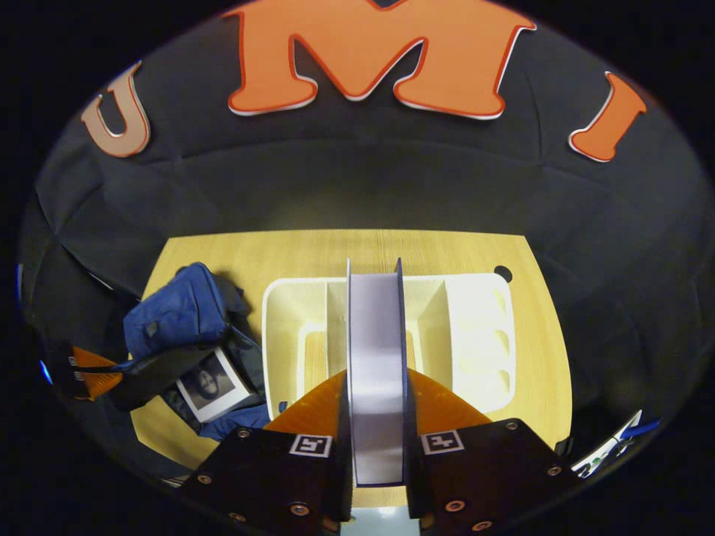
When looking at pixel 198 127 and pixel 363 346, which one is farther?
pixel 198 127

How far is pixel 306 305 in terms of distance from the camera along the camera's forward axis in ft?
1.243

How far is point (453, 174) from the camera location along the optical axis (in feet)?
1.217

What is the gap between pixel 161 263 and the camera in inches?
20.09

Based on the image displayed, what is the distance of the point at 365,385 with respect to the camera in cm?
11.5

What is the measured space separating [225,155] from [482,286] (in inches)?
18.32

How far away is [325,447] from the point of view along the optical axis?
0.195 feet

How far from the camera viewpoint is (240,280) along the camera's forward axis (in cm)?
50.2

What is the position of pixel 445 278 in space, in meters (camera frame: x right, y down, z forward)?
(0.119, 0.016, 0.311)

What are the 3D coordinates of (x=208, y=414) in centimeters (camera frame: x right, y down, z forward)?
(-27.2, 29.3, 28.7)

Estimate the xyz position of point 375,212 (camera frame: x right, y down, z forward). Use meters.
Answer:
(0.037, -0.136, 0.503)

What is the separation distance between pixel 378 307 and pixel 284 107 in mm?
296

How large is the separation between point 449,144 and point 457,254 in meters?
0.327

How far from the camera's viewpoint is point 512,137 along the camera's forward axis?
26.2cm

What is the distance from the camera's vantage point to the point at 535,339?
42.7cm

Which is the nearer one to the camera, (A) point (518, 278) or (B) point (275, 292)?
(B) point (275, 292)

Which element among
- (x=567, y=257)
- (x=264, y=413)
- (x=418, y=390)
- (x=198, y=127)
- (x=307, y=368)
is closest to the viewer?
(x=418, y=390)

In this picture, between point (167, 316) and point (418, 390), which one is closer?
point (418, 390)

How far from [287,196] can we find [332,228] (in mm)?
164

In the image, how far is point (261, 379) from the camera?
1.167 feet

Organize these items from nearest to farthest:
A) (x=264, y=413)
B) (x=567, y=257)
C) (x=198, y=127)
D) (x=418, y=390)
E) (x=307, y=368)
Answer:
(x=418, y=390) → (x=198, y=127) → (x=264, y=413) → (x=307, y=368) → (x=567, y=257)

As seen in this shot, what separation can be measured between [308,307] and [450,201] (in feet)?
1.195

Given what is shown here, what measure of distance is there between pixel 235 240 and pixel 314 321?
332 millimetres
